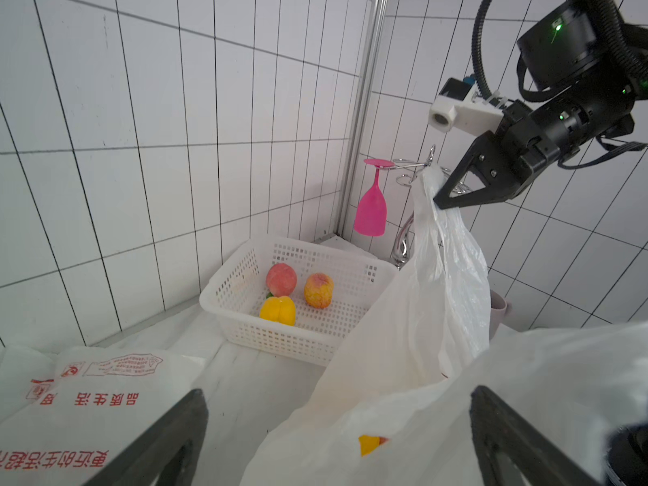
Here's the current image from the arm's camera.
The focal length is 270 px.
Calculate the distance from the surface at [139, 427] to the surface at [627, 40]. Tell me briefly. 24.2 inches
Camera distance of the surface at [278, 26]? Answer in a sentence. That's 21.2 inches.
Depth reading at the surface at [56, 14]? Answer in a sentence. It's roughly 12.6 inches from the lens.
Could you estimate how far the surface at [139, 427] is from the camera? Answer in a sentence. It's roughly 13.7 inches from the lens.
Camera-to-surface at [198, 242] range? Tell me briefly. Approximately 22.6 inches.
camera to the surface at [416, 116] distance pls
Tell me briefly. Roughly 28.7 inches.
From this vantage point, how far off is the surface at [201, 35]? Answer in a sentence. The camera is 17.4 inches from the surface at [201, 35].
